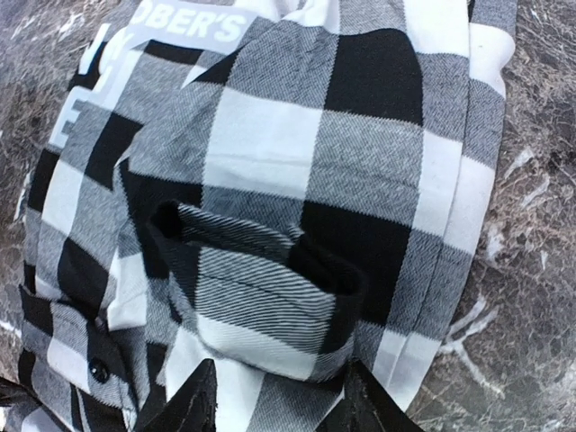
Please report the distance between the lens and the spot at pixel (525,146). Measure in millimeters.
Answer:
112 millimeters.
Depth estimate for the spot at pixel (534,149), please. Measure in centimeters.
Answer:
11.1 centimeters.
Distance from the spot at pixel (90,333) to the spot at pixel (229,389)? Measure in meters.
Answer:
0.072 meters.
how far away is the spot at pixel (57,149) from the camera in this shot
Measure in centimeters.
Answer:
13.9 centimeters.
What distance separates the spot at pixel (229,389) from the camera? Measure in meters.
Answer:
0.104 meters.
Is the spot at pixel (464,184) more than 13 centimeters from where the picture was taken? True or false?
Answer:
False.
